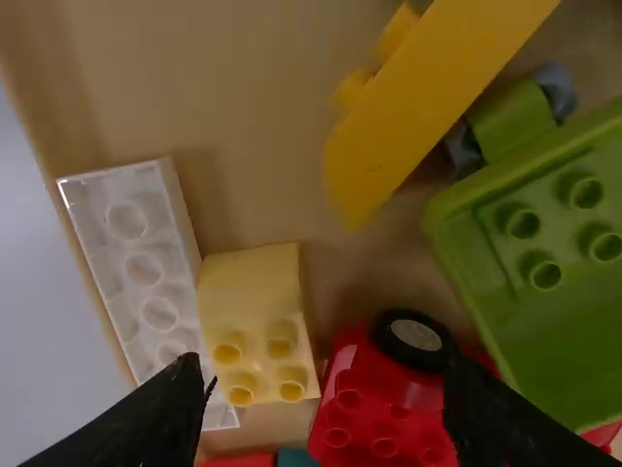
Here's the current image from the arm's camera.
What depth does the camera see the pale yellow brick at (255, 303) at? 11.4 cm
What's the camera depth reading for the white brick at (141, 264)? 12.1 cm
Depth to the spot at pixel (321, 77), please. 11.2 cm
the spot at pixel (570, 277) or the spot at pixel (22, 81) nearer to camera the spot at pixel (570, 277)
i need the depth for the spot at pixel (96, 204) 11.6 cm
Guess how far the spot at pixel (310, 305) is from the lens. 13.0 cm
